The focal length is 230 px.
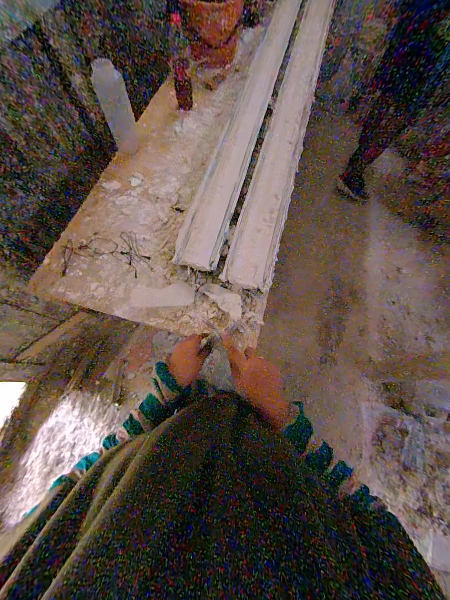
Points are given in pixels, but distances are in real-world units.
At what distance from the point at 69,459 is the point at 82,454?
2.63 inches

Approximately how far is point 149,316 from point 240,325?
220 millimetres

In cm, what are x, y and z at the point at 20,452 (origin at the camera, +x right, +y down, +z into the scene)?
(-98.7, 73.3, 111.1)

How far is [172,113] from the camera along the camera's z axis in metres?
0.827

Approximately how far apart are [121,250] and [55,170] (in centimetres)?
26.9

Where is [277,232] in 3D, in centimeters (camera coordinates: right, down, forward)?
(14.1, -18.0, 61.5)

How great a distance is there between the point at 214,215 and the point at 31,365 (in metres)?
1.146

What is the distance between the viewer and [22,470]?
1.087 metres

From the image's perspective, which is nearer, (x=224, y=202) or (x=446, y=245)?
(x=446, y=245)

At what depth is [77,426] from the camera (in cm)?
116.4

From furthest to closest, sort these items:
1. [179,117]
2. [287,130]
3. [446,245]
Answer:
[179,117], [287,130], [446,245]

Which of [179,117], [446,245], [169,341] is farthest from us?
[179,117]

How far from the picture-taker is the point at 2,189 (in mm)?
626

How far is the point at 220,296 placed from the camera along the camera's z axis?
56.7 cm

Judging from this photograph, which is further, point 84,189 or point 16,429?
point 16,429

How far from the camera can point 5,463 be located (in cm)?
108.6

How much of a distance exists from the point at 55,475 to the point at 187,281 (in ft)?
4.117

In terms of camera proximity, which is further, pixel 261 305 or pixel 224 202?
pixel 224 202

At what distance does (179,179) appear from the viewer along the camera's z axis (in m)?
0.719

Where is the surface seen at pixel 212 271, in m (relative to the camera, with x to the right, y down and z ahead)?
(-0.030, -0.071, 0.566)

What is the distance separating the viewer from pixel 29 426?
1140 millimetres

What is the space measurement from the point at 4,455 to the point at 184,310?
129.7 cm

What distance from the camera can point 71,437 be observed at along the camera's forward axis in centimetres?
115.0
